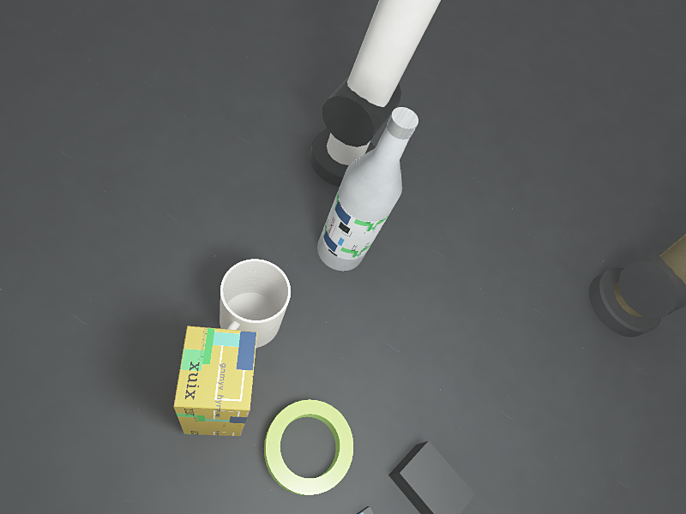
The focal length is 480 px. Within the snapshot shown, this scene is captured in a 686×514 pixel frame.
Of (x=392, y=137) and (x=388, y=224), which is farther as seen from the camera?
(x=388, y=224)

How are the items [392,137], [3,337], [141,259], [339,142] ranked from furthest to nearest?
[339,142], [141,259], [3,337], [392,137]

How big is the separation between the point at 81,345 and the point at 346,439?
0.360 metres

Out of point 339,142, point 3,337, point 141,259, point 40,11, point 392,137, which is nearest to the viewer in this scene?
point 392,137

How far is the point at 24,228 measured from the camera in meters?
0.666

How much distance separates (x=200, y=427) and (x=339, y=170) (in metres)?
0.449

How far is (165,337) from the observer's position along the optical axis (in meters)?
0.643

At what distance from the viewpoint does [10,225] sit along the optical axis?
663mm

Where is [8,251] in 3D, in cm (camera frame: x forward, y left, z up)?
(64.6, 45.1, 0.8)

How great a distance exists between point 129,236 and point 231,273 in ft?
0.653

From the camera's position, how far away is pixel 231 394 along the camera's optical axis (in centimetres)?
45.0

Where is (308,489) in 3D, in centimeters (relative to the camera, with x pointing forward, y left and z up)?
(57.7, 4.2, -28.0)

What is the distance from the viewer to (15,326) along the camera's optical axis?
1.988 ft

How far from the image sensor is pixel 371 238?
0.676 metres

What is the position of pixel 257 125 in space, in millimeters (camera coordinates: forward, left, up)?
(845, 150, 232)

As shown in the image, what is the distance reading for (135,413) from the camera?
59.3cm

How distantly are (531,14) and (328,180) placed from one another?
2.634 feet

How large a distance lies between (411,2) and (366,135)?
201 mm

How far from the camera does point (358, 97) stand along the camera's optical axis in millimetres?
675

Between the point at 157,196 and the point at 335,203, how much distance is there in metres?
0.290

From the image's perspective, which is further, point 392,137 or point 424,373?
point 424,373

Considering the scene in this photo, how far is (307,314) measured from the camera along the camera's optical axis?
70.5 cm
